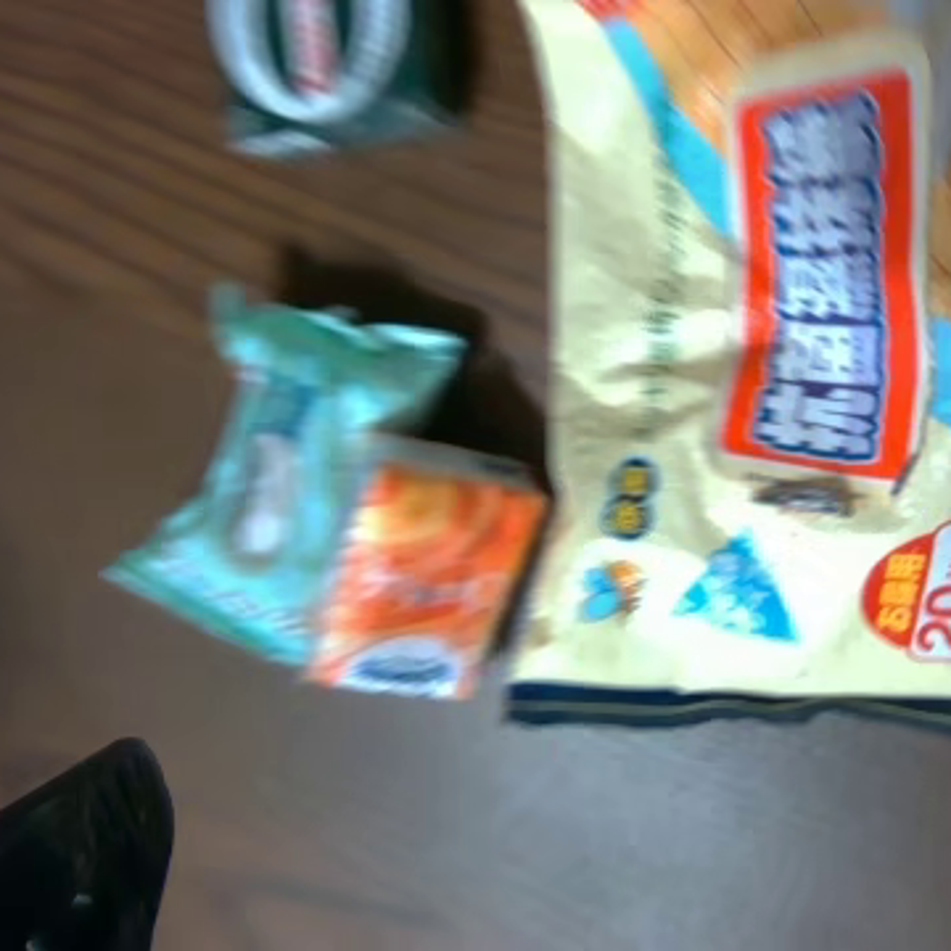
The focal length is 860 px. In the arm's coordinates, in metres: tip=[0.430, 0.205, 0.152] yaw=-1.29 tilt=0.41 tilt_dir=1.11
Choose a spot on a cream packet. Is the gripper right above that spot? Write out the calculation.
Cream packet: pixel (799, 397)
Spot straight below the gripper: (721, 552)
Gap right in the image ≈ 0.016 m
Gap up in the image ≈ 0.036 m
Image right, in the arm's axes = (cos(yaw), sin(yaw)) = (cos(-1.29), sin(-1.29)) = (0.277, -0.961)
Image up, in the arm's axes = (-sin(yaw), cos(yaw)) = (0.961, 0.277)
Move = gap right * image right + gap up * image up = 0.016 * (0.277, -0.961) + 0.036 * (0.961, 0.277) = (0.039, -0.005) m
New position = tip + move = (0.430, 0.205) + (0.039, -0.005) = (0.469, 0.200) m
Length of the move = sqrt(0.039^2 + (-0.005)^2) = 0.039 m
Lined up (within 0.02 m)? 0.039 >= 0.02, so no
